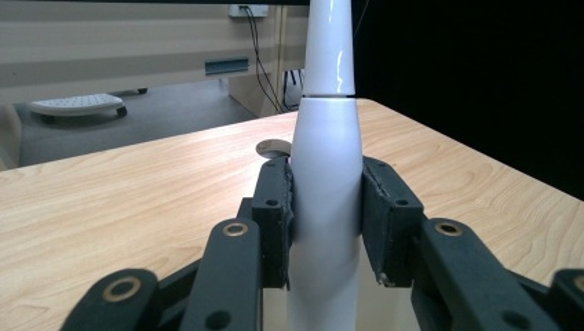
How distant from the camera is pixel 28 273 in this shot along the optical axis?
207mm

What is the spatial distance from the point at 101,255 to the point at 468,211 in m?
0.333

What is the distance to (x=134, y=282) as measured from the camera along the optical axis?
58mm

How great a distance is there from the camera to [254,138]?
393mm

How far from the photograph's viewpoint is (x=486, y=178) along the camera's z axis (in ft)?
1.167

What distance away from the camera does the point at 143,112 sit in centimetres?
180.3

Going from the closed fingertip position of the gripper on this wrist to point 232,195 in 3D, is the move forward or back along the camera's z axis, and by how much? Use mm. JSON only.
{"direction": "forward", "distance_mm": 183}

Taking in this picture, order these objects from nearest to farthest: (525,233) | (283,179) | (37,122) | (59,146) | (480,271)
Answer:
1. (480,271)
2. (283,179)
3. (525,233)
4. (59,146)
5. (37,122)

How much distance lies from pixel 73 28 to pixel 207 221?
3.811 feet

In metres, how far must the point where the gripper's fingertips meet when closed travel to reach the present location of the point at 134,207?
0.220

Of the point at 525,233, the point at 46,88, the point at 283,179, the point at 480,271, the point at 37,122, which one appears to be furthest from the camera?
the point at 37,122

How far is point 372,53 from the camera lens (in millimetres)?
1362

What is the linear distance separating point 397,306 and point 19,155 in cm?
173.9

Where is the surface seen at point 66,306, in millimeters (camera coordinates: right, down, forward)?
(-145, 90, 190)

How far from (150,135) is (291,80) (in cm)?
96.2

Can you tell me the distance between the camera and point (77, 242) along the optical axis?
233 millimetres

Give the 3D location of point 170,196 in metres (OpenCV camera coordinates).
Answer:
(-0.117, 0.029, 0.286)

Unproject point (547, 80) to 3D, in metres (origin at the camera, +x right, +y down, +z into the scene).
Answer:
(0.745, -0.248, 0.866)

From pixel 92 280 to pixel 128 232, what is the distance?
47mm

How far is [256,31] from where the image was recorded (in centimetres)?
139.7

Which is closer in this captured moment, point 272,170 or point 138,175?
point 272,170

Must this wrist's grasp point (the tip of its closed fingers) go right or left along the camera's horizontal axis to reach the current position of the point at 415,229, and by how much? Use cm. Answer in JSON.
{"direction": "right", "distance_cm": 2.2}

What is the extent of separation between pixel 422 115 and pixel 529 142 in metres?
0.404

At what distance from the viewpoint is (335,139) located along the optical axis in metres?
0.091

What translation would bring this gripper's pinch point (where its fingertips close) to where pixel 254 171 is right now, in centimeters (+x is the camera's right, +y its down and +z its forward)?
(-5.2, -0.1, 21.8)

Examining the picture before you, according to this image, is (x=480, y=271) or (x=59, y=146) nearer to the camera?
(x=480, y=271)

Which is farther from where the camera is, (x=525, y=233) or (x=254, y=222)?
(x=525, y=233)
